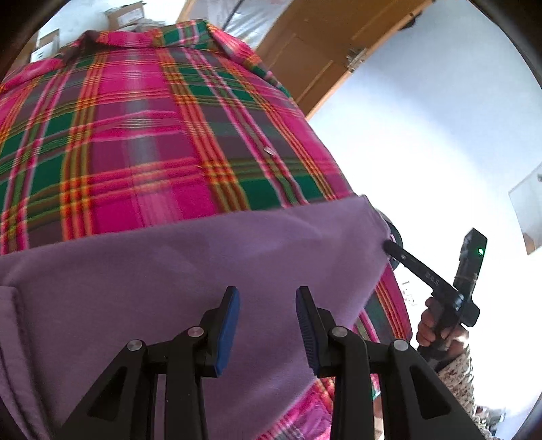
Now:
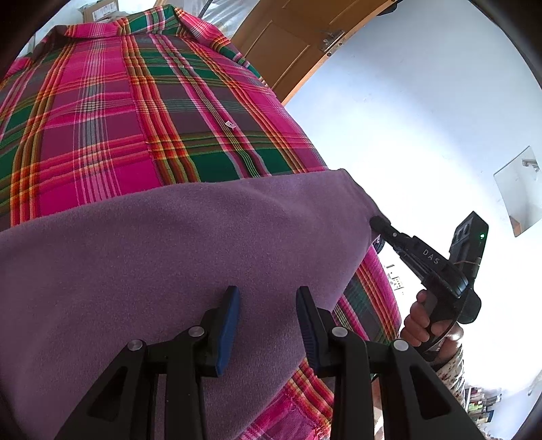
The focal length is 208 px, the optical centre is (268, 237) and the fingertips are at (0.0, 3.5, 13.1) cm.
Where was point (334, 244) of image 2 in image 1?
[356, 265]
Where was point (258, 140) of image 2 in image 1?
[294, 166]
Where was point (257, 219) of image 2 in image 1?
[300, 244]
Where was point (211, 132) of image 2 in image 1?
[253, 158]
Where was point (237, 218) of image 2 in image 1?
[282, 242]
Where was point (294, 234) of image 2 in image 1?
[325, 255]
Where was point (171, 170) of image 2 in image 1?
[224, 194]
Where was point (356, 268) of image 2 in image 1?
[374, 286]
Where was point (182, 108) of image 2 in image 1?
[226, 132]
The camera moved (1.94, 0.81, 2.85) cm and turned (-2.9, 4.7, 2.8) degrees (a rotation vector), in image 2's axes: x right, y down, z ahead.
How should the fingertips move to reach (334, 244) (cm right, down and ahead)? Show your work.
Match in image 1: (356, 265)
Lens distortion: small
With the camera's turn undone = (356, 265) rotated by (2.9, -4.7, -2.8) degrees = (337, 250)
Shift in y = 250 − 244 = 6 px, too small to triangulate
Estimated depth ≈ 18.8 cm
Right of the camera ≈ 6.2 cm
Down from the camera ≈ 0.7 cm
Offset = (right, down, depth) − fingertips = (6.2, 0.7, 18.8) − (0.0, 3.5, 13.1) = (6.2, -2.8, 5.7) cm
Would the fingertips close on that exact spot? no
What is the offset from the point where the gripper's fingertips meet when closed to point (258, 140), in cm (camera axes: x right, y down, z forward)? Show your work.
Match in image 1: (294, 166)
Lens distortion: too large to triangulate
Estimated depth ≈ 22.1 cm
Right of the camera ≈ -1.2 cm
Down from the camera ≈ -11.2 cm
Offset = (right, down, depth) − fingertips = (-1.2, -11.2, 22.1) − (0.0, 3.5, 13.1) = (-1.2, -14.7, 9.0) cm
Would the fingertips close on that exact spot? no
